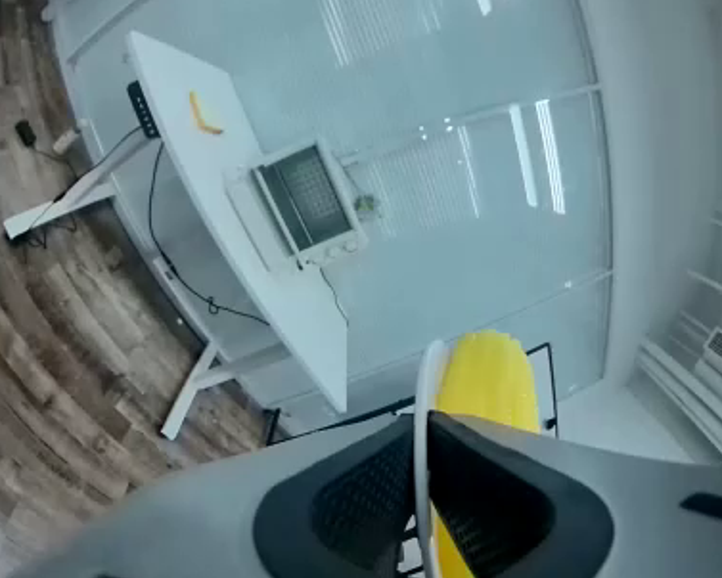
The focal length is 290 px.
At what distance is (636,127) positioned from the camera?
102.9cm

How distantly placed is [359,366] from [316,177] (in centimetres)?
113.4

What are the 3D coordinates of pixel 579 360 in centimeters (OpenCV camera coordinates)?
(167.4, 59.6, 183.8)

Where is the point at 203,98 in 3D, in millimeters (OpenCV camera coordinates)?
(-540, -609, 809)

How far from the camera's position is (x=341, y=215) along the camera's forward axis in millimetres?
1039

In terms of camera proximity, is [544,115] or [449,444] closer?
[449,444]

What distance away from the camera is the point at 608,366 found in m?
1.921

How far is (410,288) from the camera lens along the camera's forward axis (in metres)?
1.481

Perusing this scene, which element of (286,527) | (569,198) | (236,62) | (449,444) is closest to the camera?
(286,527)

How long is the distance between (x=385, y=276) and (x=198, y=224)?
94.8cm

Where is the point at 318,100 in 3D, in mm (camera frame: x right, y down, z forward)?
(-196, -767, 1061)

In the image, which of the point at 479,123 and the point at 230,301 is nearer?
the point at 479,123

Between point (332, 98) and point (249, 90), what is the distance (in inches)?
13.63

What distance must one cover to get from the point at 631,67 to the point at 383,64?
1.371 metres

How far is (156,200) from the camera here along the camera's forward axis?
4.095 feet

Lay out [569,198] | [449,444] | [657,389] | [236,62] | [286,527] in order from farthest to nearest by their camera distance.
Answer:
[657,389] → [569,198] → [236,62] → [449,444] → [286,527]

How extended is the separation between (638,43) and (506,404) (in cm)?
208.8

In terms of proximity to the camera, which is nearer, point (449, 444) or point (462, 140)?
point (449, 444)

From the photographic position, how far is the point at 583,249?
1396mm

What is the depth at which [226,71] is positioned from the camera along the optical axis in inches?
38.95

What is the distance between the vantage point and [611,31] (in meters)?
0.799

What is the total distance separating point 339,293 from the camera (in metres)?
1.486

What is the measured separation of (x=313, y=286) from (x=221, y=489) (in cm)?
117.3
